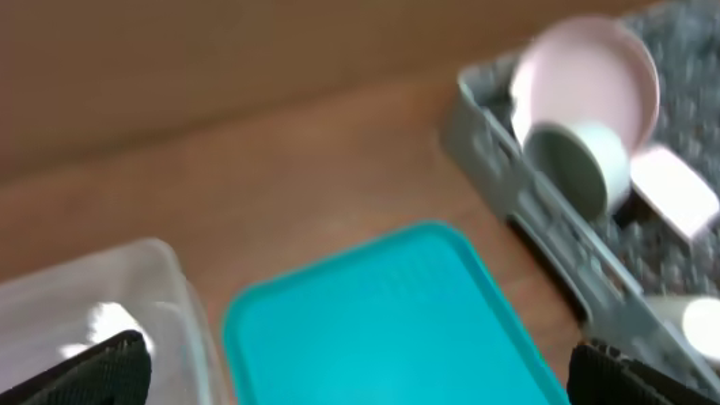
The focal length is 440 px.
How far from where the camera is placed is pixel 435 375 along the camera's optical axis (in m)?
0.463

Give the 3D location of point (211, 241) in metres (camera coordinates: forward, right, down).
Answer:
(0.538, -0.181, 0.047)

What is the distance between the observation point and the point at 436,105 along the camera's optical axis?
0.679 m

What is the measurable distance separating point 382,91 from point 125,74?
357 mm

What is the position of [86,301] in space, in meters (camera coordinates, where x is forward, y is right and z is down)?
(0.454, -0.283, 0.102)

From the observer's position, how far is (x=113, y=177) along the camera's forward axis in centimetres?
58.0

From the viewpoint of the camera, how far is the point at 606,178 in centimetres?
40.7

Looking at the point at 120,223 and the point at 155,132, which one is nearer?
the point at 120,223

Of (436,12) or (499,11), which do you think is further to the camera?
(499,11)

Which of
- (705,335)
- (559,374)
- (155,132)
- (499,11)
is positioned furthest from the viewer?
(499,11)

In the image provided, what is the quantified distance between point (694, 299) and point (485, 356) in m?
0.205

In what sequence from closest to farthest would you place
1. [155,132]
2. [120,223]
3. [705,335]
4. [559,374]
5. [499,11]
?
1. [705,335]
2. [559,374]
3. [120,223]
4. [155,132]
5. [499,11]

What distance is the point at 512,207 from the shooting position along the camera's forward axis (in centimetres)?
54.3

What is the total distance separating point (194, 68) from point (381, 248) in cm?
32.0

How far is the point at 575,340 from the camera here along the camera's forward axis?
19.43 inches

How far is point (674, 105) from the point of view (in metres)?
0.663

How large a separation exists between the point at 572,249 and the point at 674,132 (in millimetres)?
316

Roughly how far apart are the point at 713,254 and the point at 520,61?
1.112 feet

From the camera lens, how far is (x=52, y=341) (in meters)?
0.458

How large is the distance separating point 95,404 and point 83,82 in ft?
1.763

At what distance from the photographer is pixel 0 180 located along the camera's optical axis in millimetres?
568

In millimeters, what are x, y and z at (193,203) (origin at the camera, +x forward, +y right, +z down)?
(566, -213, 1)

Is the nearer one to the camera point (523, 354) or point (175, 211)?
point (523, 354)
